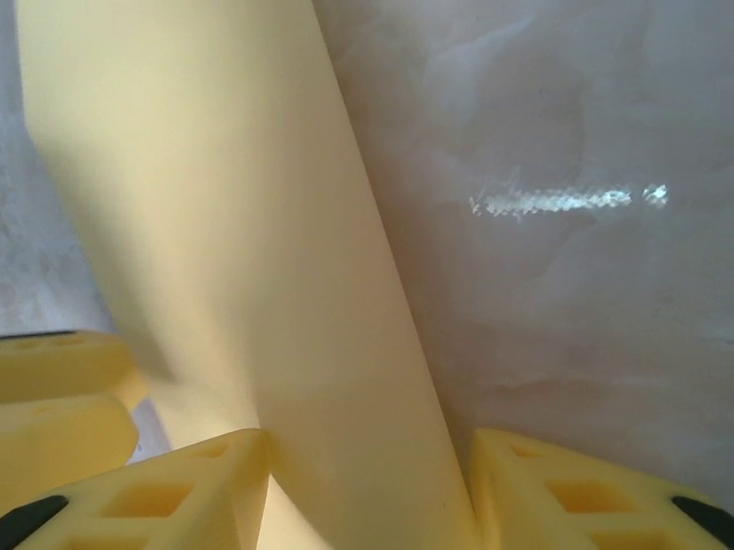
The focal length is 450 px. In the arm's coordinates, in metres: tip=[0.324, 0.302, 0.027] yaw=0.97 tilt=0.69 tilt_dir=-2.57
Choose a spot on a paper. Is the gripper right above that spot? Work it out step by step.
Paper: at (229, 252)
Spot straight below the gripper: (370, 450)
Gap right in the image ~ -0.031 m
Gap up in the image ~ 0.040 m
Image right, in the arm's axes = (cos(yaw), sin(yaw)) = (cos(0.97), sin(0.97)) = (0.565, 0.825)
Image up, in the arm's axes = (-sin(yaw), cos(yaw)) = (-0.825, 0.565)
Move = gap right * image right + gap up * image up = -0.031 * (0.565, 0.825) + 0.040 * (-0.825, 0.565) = (-0.051, -0.003) m
Goal = tip + move = (0.324, 0.302) + (-0.051, -0.003) = (0.273, 0.299) m
Length of the move = sqrt((-0.051)**2 + (-0.003)**2) = 0.051 m
Lined up (within 0.02 m)? 0.051 >= 0.02, so no
